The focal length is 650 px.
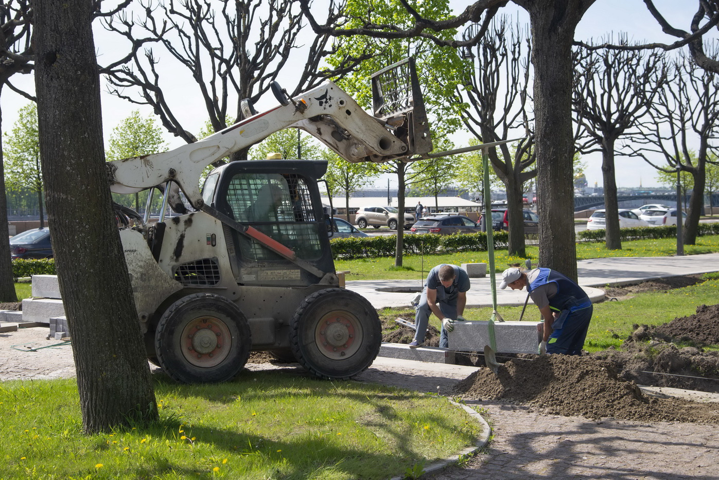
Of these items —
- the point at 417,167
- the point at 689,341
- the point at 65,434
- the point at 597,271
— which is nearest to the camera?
the point at 65,434

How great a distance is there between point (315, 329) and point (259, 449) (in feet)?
8.49

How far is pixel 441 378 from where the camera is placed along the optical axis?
759 centimetres

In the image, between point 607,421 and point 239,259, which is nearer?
point 607,421

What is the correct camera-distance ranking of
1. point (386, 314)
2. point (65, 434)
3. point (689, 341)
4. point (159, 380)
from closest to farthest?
point (65, 434), point (159, 380), point (689, 341), point (386, 314)

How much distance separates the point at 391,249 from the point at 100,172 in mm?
20022

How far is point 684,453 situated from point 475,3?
642 centimetres

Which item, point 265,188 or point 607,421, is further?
point 265,188

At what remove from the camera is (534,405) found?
6258 millimetres

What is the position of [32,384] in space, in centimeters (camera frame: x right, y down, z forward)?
(-334, 147, 669)

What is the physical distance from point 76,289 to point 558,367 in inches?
176

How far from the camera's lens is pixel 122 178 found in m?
7.13

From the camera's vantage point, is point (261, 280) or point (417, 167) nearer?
point (261, 280)

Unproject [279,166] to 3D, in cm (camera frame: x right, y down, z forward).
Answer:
(-93, -85, 763)

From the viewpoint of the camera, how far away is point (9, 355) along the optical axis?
29.5ft

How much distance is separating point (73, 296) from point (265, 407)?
75.1 inches

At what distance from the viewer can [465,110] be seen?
21812 mm

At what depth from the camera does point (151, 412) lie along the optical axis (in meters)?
5.12

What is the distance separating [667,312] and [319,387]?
22.9ft

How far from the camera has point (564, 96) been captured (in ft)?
27.1

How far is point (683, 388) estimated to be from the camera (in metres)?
6.98

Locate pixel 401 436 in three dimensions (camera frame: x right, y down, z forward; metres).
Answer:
(0.33, 1.54, 5.13)

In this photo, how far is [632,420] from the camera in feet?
18.9
